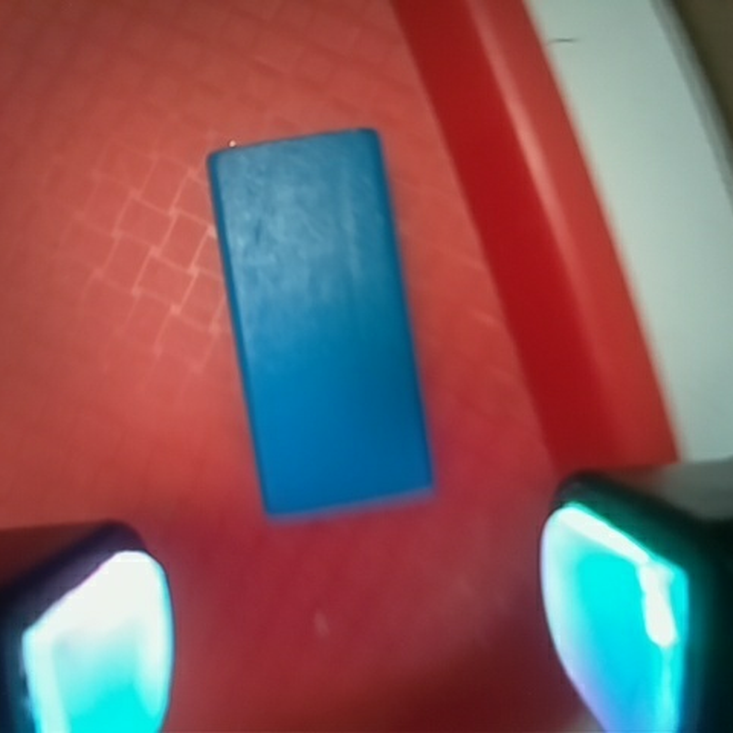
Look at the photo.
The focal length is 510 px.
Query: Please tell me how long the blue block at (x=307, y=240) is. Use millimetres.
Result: 72 mm
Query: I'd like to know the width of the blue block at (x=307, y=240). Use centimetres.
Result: 3 cm
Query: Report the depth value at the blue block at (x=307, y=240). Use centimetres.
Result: 10 cm
